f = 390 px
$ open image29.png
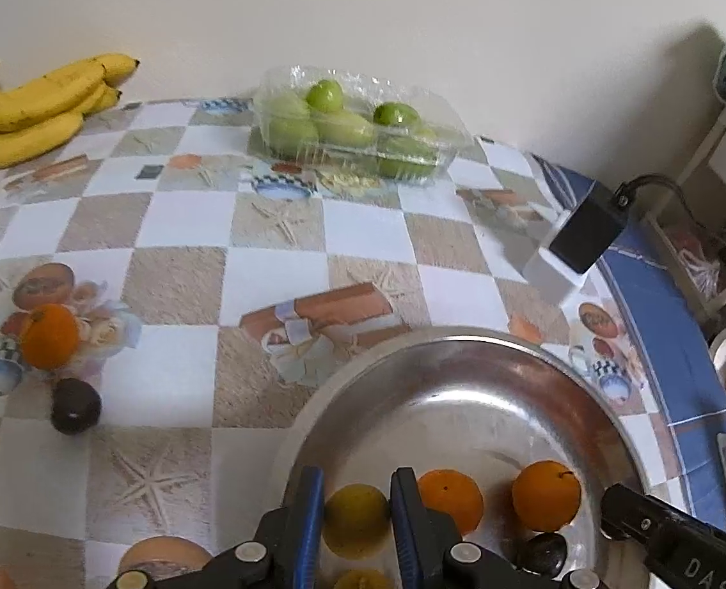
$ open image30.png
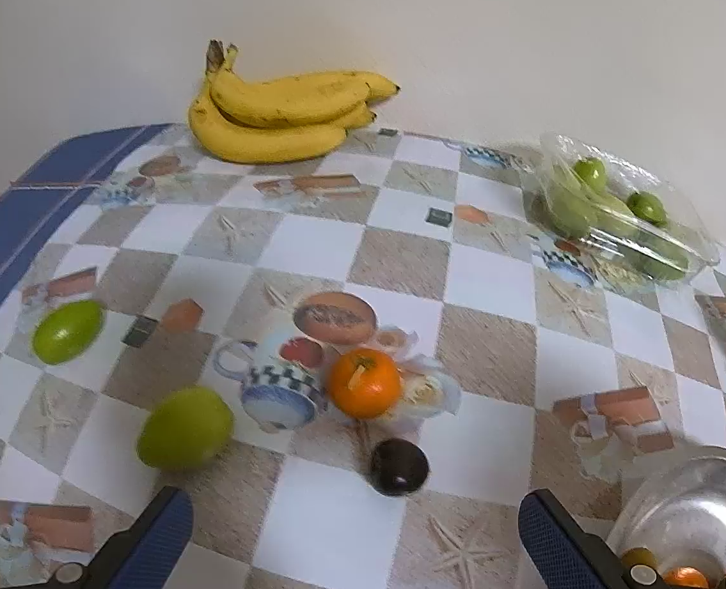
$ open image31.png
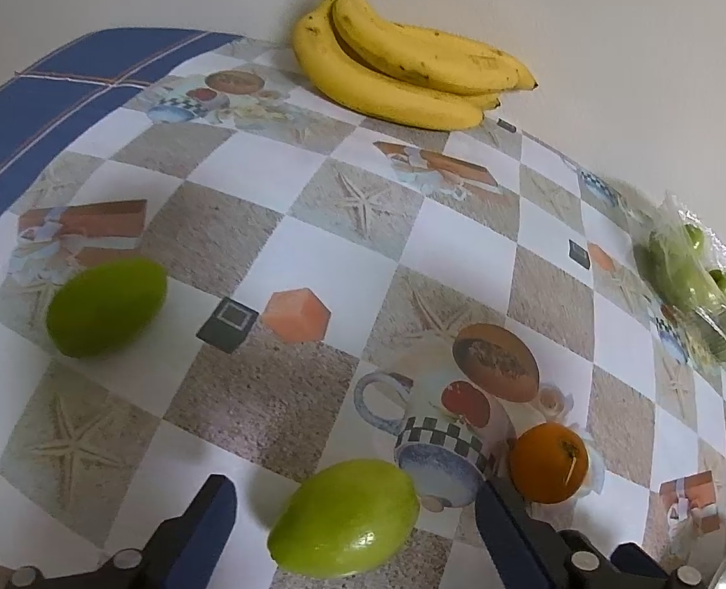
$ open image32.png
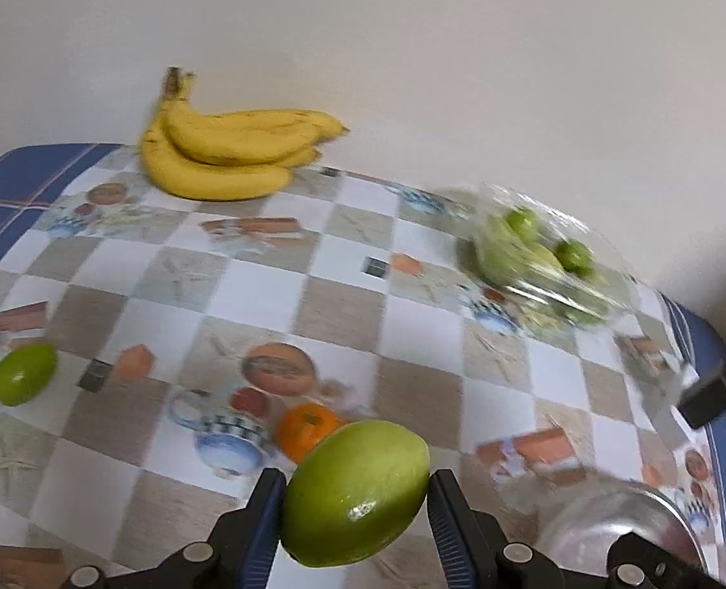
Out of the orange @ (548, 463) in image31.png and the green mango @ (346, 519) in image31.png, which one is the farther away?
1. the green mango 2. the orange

2. the orange

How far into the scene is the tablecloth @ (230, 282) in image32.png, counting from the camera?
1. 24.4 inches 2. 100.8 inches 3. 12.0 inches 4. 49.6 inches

3. 12.0 inches

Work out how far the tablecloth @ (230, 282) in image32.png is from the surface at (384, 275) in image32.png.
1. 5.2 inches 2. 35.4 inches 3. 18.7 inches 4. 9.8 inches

1. 5.2 inches

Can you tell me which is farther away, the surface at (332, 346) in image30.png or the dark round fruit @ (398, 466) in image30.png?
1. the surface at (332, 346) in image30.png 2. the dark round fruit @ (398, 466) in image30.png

1. the surface at (332, 346) in image30.png

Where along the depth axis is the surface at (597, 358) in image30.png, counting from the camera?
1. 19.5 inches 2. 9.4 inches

2. 9.4 inches

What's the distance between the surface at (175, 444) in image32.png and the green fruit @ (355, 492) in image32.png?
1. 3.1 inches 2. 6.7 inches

2. 6.7 inches

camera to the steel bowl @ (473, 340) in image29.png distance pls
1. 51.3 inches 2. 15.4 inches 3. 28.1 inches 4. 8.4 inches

4. 8.4 inches

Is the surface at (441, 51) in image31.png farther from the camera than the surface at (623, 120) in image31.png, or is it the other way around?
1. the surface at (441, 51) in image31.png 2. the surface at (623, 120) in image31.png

2. the surface at (623, 120) in image31.png

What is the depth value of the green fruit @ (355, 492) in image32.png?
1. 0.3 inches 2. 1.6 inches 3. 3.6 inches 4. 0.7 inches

3. 3.6 inches

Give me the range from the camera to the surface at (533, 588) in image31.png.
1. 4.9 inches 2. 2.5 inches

2. 2.5 inches

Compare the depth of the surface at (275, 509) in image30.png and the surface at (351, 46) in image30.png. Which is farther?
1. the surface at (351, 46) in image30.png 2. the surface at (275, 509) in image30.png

1. the surface at (351, 46) in image30.png

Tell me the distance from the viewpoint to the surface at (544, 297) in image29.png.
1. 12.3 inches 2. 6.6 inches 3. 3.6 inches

1. 12.3 inches

